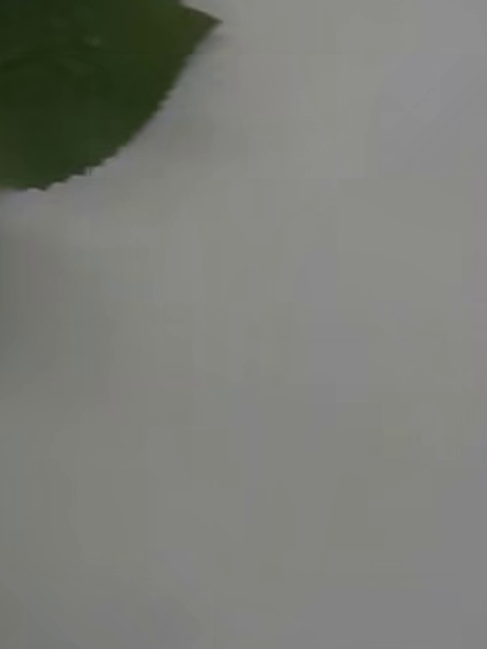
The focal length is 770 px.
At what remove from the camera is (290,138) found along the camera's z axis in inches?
9.96

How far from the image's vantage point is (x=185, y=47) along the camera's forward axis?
255 mm

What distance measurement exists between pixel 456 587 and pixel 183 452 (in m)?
0.098

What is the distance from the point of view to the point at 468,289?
248 millimetres

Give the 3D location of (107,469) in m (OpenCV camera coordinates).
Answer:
(-0.047, 0.051, 0.265)

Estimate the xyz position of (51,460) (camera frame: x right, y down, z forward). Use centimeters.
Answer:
(-6.8, 4.8, 26.7)

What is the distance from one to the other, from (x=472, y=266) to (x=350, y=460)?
0.073 m

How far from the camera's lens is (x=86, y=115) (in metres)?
0.259

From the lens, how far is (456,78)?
0.808 feet

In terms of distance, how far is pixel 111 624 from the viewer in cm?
26.6

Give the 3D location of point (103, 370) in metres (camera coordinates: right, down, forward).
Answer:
(-0.049, 0.016, 0.264)

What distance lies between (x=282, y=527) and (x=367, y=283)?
8.6 centimetres

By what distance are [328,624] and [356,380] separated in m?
0.082

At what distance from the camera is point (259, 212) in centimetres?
25.5

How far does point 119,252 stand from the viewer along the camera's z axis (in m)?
0.261

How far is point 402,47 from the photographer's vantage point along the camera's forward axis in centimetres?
24.8

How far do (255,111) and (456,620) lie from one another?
178mm

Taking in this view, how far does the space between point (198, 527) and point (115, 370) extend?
2.39 inches
